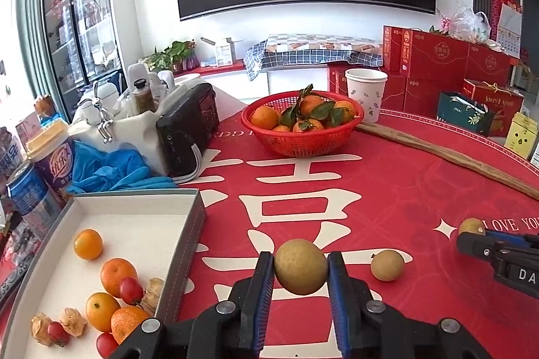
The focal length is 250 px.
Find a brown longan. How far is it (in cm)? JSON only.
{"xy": [301, 266], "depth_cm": 10.4}
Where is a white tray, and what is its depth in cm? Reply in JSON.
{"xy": [113, 212], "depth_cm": 25.3}
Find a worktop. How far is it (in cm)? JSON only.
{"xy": [428, 183], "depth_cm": 27.8}
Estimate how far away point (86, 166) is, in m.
0.260
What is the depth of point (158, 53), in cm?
146.2
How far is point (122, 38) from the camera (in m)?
1.233
